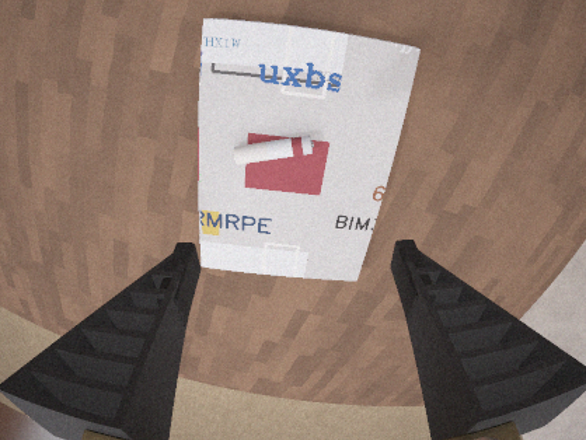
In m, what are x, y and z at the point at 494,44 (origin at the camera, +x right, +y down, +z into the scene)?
(0.122, -0.103, 0.165)

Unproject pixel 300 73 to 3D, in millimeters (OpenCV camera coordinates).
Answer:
(4, -77, 172)

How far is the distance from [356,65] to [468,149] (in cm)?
9.9

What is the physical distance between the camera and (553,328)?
0.450 m

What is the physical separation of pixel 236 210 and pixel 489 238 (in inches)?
7.91

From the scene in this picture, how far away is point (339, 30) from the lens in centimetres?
16.6

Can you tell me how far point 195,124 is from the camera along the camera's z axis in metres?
0.199

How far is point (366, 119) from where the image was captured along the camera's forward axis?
18.7cm

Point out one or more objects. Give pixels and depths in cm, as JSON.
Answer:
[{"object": "battery", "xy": [274, 150], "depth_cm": 18.8}, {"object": "book", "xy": [290, 101], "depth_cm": 18.2}]

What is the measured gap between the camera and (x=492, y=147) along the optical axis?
20.6 centimetres

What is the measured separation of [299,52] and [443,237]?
0.572 ft

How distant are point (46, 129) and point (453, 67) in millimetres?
275

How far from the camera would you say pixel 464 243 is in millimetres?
254

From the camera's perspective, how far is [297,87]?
0.177 metres

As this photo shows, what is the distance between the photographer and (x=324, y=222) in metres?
0.229
